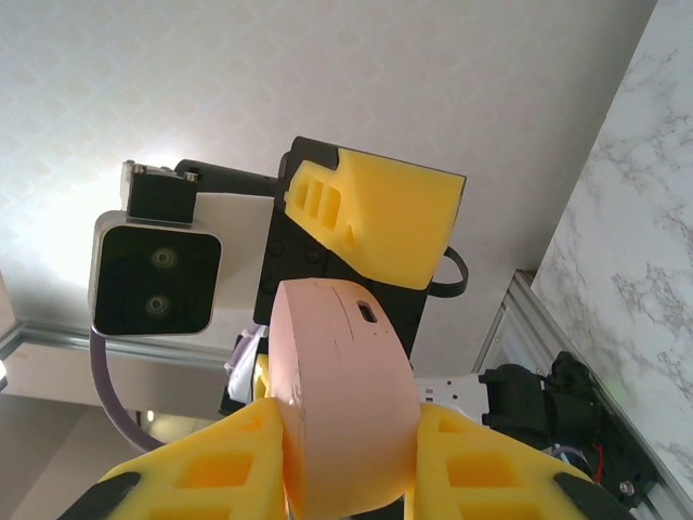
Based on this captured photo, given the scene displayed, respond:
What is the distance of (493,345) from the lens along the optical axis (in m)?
0.826

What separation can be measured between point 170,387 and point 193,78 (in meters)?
1.815

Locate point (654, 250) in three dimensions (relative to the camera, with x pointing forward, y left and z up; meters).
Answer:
(0.476, -0.346, 0.014)

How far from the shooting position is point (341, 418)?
0.243ft

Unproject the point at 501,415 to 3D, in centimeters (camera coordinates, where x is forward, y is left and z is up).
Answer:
(47.1, -17.2, -16.9)

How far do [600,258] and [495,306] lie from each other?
279mm

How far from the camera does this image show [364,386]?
7.8 cm

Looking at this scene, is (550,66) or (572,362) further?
(550,66)

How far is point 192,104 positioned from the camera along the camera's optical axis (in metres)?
0.633

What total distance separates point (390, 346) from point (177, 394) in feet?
7.489

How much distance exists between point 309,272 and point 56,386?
240.4 cm

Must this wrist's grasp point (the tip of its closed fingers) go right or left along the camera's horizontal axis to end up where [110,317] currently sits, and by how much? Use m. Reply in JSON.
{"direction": "left", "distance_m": 0.080}

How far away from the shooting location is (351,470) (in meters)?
0.074

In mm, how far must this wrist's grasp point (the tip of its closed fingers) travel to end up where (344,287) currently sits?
31

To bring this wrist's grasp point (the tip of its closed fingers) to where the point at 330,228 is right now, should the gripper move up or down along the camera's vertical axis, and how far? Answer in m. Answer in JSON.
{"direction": "up", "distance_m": 0.046}

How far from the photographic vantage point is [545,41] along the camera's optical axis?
0.612 m

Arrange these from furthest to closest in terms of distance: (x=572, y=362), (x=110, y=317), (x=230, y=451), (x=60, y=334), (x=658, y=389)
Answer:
1. (x=60, y=334)
2. (x=572, y=362)
3. (x=658, y=389)
4. (x=110, y=317)
5. (x=230, y=451)

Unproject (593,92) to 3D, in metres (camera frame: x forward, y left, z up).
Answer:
(0.645, -0.377, 0.260)

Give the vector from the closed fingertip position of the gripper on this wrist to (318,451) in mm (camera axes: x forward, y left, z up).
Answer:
(-21, 5, 4)

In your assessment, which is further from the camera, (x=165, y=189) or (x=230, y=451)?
(x=165, y=189)

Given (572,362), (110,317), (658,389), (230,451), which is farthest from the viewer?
(572,362)

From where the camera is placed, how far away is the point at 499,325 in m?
0.814

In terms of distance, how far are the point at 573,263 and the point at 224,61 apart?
58.2 cm

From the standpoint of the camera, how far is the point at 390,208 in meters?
0.115

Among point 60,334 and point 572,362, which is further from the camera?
point 60,334

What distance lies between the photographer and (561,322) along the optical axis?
625mm
